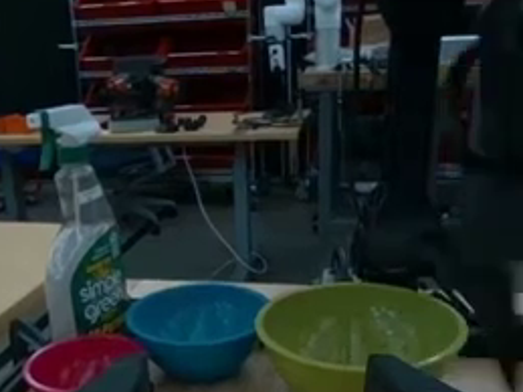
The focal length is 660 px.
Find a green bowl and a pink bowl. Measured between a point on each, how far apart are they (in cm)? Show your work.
Green bowl: pixel (340, 322), depth ≈ 71.0 cm
Pink bowl: pixel (71, 360), depth ≈ 65.5 cm
Gap in the image plane ≈ 28.2 cm
Depth gap = 71.0 - 65.5 = 5.5 cm
Total distance = √(gap in the image plane² + depth gap²) = √(28.2² + 5.5²) = 28.7 cm
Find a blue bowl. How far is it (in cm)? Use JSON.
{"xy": [192, 322], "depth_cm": 74.8}
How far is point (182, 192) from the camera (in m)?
3.985
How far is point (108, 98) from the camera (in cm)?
323.7
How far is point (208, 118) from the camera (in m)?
3.203
